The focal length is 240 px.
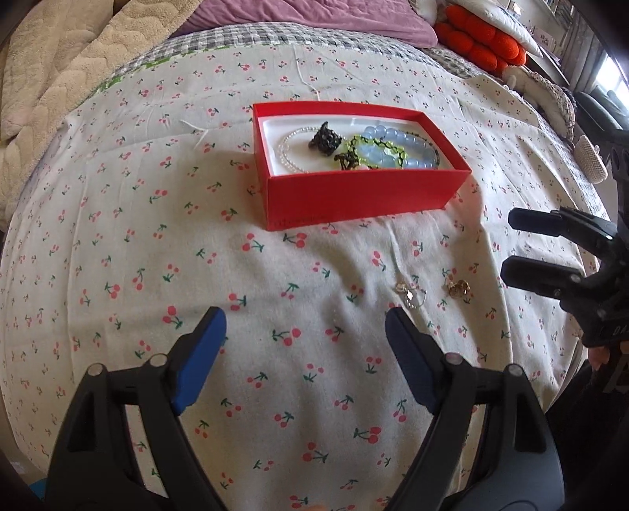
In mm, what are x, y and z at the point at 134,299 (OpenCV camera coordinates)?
(-122, 37, 140)

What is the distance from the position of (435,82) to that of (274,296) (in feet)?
1.639

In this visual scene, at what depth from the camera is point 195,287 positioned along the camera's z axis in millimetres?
148

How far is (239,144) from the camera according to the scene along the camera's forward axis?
213 mm

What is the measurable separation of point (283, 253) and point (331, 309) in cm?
5.1

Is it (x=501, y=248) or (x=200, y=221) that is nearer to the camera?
(x=200, y=221)

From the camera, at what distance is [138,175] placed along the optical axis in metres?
0.187

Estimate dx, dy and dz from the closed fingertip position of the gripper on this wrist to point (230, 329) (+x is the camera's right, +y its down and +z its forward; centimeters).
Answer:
(-4.6, 1.7, 1.1)

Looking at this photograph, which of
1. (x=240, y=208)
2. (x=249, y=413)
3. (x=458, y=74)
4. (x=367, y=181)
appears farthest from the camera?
(x=458, y=74)

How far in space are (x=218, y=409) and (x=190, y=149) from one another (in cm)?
22.2

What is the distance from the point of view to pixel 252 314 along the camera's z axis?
14.7 centimetres

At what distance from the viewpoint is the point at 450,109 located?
313 mm

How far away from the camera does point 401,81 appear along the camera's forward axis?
0.336 metres

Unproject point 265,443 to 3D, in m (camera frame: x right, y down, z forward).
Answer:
(-0.023, 0.119, 0.109)

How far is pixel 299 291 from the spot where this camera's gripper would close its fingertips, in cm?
3.0

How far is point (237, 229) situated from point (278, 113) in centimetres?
10.5

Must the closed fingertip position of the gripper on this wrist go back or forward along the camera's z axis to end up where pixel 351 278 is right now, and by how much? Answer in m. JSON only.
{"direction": "forward", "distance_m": 0.039}

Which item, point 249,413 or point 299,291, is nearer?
point 249,413

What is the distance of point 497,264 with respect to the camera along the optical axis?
0.181 meters

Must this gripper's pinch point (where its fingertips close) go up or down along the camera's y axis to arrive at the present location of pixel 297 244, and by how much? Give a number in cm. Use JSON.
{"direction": "up", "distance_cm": 3.7}

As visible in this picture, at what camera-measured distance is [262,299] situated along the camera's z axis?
0.152 meters

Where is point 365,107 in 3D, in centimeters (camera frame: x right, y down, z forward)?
(5.7, -13.2, 19.5)

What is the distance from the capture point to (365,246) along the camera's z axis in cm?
18.1

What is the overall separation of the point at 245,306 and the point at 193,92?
0.969 ft

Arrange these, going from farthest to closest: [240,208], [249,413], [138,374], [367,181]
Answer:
[240,208] → [367,181] → [249,413] → [138,374]

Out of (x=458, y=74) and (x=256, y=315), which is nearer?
(x=256, y=315)

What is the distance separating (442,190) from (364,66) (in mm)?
294
